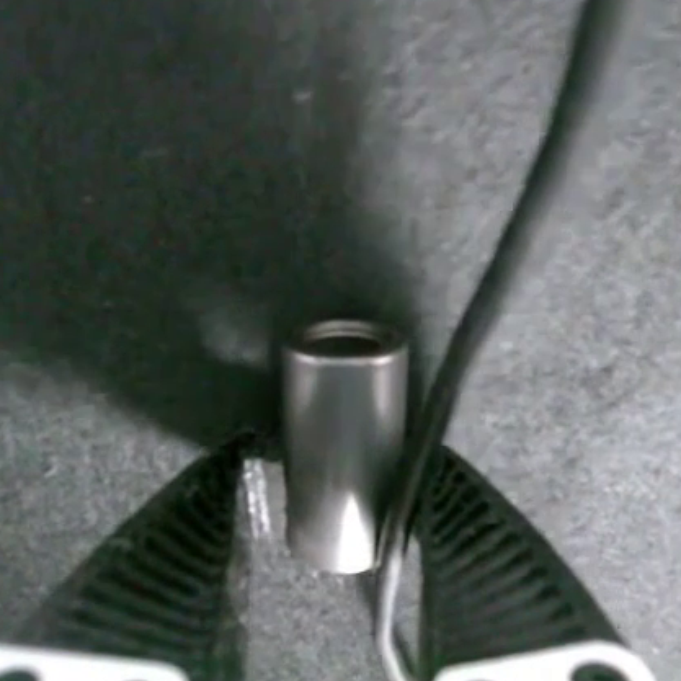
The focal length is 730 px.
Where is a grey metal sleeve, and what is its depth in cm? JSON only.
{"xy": [343, 392], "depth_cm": 10.4}
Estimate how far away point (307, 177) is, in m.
0.104
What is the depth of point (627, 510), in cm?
12.5
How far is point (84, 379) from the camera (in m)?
0.118
